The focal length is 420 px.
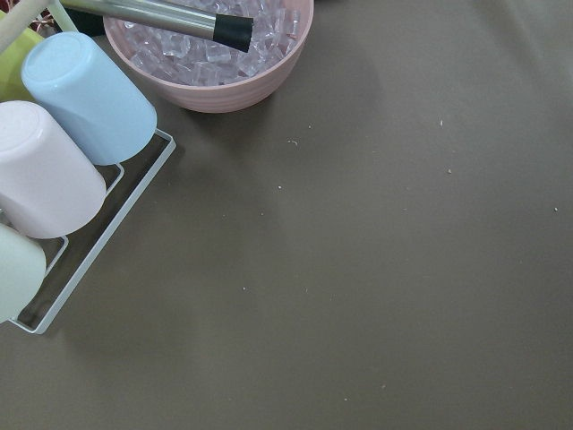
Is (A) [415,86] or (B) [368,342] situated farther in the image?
(A) [415,86]

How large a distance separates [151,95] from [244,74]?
0.117 metres

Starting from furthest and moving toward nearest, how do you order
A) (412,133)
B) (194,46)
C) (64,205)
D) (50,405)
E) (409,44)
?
(409,44), (412,133), (194,46), (50,405), (64,205)

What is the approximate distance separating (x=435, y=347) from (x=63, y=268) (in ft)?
1.166

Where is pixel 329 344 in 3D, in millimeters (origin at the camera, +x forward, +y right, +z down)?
(378, 38, 115)

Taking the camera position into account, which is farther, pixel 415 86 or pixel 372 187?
pixel 415 86

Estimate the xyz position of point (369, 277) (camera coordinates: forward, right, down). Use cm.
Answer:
(40.0, 7.9, 5.7)

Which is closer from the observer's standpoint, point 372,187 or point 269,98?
point 372,187

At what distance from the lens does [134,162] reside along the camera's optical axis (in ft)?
1.420

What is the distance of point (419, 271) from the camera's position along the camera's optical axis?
40.3cm

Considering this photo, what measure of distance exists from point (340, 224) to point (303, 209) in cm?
4.1

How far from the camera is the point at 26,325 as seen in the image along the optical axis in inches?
14.81

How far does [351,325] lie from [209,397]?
141 mm

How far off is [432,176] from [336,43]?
7.82 inches

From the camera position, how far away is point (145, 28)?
0.411 meters

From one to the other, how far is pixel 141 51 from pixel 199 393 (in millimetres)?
323

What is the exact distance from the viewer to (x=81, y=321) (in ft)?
1.249

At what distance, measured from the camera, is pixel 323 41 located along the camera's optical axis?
1.629ft

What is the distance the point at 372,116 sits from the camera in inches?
18.18

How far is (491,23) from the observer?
511mm

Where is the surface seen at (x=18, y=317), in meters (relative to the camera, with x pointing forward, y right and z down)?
(0.379, -0.245, 0.091)

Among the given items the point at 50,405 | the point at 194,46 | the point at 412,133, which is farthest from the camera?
the point at 412,133

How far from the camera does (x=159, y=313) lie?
38.5cm
